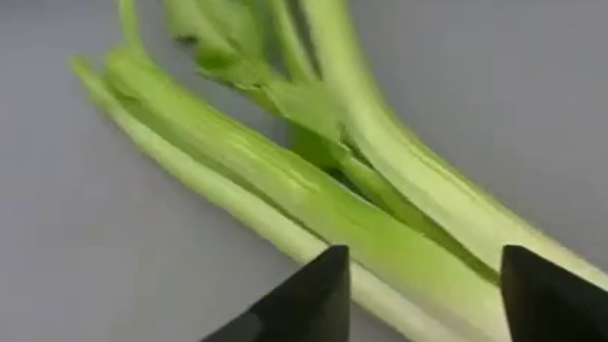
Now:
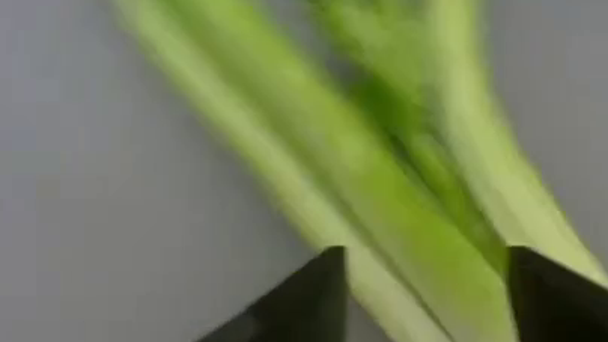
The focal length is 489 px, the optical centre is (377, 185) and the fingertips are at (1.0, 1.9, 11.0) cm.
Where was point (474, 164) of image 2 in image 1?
[394, 173]
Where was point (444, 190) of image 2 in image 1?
[384, 200]
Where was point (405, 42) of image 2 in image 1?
[315, 95]
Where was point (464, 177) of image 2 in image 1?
[392, 185]
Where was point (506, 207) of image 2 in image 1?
[434, 201]
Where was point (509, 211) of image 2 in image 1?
[438, 204]
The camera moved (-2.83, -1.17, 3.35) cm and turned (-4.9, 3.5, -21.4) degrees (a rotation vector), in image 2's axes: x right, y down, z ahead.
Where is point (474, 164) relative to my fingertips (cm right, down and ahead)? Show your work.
Match in image 1: (394, 173)
Lens distortion: small
With the camera's turn undone = (394, 173) rotated by (4.9, -3.5, 21.4) degrees = (376, 133)
Disparity in x = 376 - 474 = -98 px
Pixels from centre = 376 - 377 = -1 px
Depth = (focal length * move right - pixels from centre * move ahead) / disparity = (489 * (-2.83) - (-1) * 3.35) / (-98) = (-1383.87 - (-3.35)) / (-98) = -1380.52 / (-98) = 14.1 cm
Right of the camera = (x - centre x) * depth / focal length = (474 - 377) * 14.1 / 489 = 2.8 cm
Down from the camera = (y - centre y) * depth / focal length = (164 - 185) * 14.1 / 489 = -0.6 cm
Offset = (right, down, depth) - fingertips = (2.8, -0.6, 14.1) - (1.0, 1.9, 11.0) = (1.8, -2.5, 3.1) cm
If I closed now, would that point be between the fingertips? no
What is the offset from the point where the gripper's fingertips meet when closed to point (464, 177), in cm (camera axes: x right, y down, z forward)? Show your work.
Match in image 1: (392, 185)
Lens distortion: small
With the camera's turn undone = (392, 185) rotated by (4.9, -3.5, 21.4) degrees = (370, 144)
Disparity in x = 370 - 464 = -94 px
Pixels from centre = 370 - 377 = -7 px
Depth = (focal length * move right - pixels from centre * move ahead) / disparity = (489 * (-2.83) - (-7) * 3.35) / (-94) = (-1383.87 - (-23.45)) / (-94) = -1360.42 / (-94) = 14.5 cm
Right of the camera = (x - centre x) * depth / focal length = (464 - 377) * 14.5 / 489 = 2.6 cm
Down from the camera = (y - centre y) * depth / focal length = (177 - 185) * 14.5 / 489 = -0.2 cm
Offset = (right, down, depth) - fingertips = (2.6, -0.2, 14.5) - (1.0, 1.9, 11.0) = (1.6, -2.1, 3.5) cm
If I closed now, would that point be between the fingertips? no
